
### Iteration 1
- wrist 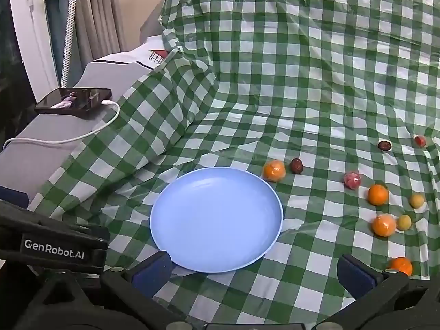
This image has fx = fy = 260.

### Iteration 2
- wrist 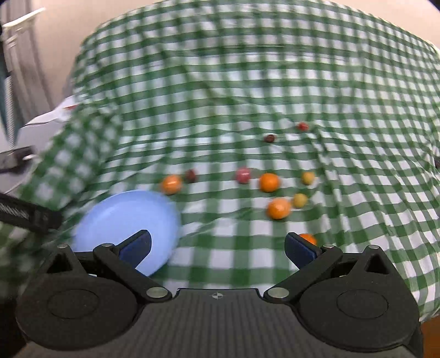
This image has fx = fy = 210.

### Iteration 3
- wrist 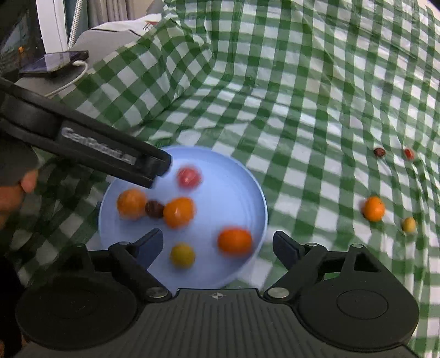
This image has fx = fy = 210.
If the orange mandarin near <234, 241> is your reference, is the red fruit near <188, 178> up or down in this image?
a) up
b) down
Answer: a
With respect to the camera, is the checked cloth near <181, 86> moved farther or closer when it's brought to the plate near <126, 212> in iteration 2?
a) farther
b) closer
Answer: b
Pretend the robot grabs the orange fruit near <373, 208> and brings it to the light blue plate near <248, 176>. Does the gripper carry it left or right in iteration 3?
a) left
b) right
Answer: a
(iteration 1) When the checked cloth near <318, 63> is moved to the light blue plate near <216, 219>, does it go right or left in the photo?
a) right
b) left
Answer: b
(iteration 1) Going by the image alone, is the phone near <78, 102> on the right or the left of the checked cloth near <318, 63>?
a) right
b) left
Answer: b
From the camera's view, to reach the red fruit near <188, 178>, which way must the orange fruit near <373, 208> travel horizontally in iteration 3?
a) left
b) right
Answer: a
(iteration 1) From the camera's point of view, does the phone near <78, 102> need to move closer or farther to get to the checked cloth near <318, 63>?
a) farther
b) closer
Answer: a
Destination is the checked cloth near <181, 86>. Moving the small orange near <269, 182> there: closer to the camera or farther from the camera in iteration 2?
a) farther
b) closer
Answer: a
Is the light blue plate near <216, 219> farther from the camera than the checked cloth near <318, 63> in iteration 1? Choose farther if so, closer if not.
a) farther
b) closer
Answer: b
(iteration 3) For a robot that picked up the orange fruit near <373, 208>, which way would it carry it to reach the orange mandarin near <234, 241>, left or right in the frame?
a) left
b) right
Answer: a
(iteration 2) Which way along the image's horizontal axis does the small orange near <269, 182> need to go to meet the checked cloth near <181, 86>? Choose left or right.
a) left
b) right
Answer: a
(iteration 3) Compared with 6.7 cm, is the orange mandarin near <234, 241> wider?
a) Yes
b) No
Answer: b
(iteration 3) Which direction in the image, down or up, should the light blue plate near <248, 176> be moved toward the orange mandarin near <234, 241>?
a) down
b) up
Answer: a
